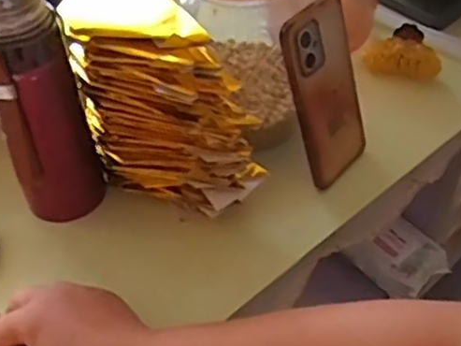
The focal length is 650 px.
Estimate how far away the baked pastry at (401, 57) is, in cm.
70.4
